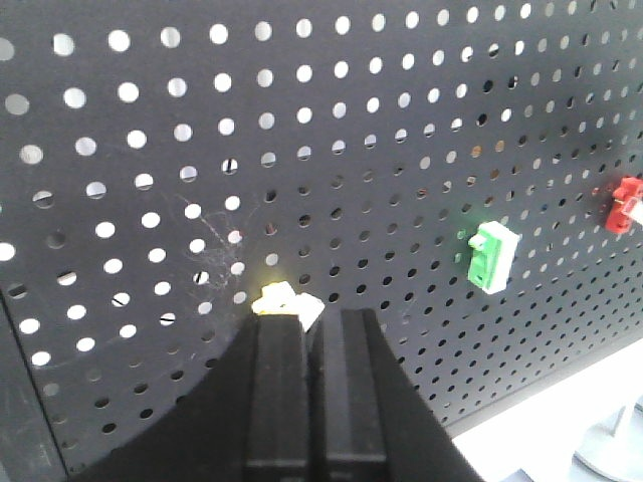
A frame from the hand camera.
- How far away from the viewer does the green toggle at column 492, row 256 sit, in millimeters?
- 257 millimeters
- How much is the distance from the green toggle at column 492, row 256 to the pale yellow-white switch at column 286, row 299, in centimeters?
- 11.3 centimeters
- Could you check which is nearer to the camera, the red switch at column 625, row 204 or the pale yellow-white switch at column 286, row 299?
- the pale yellow-white switch
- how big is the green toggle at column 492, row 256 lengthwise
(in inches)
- 1.5 inches
